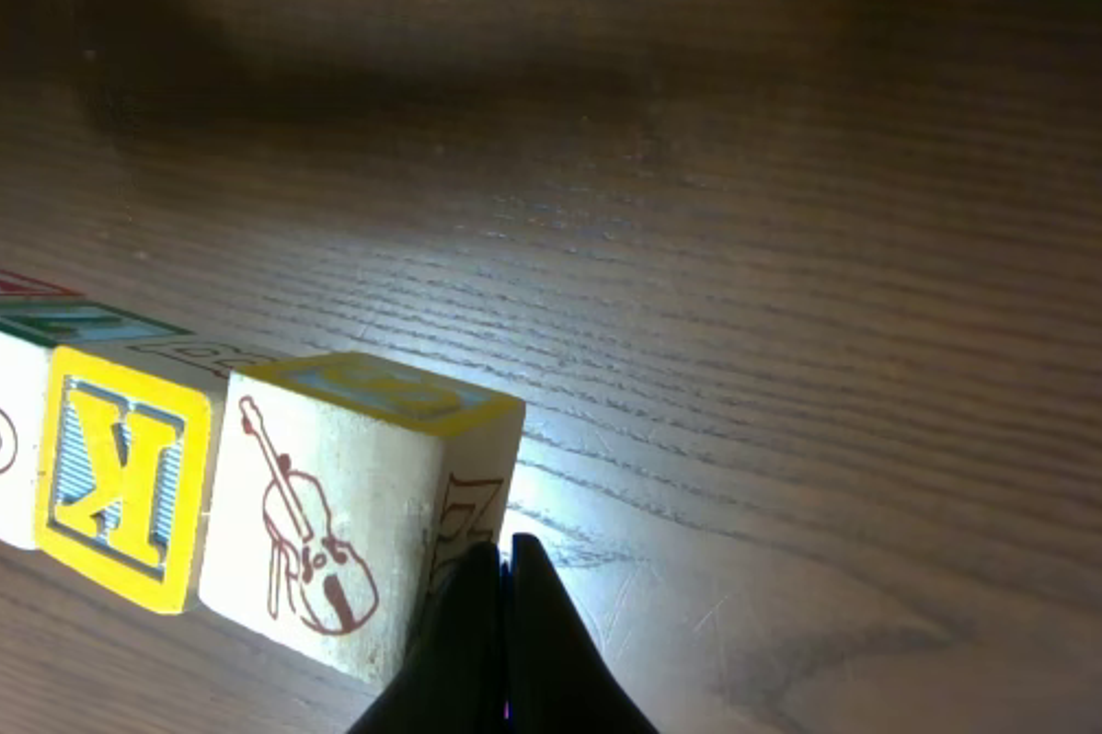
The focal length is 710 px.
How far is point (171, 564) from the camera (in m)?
0.093
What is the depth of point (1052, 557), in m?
0.175
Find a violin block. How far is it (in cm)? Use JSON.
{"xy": [371, 445], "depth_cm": 8.3}
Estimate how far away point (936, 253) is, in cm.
16.4
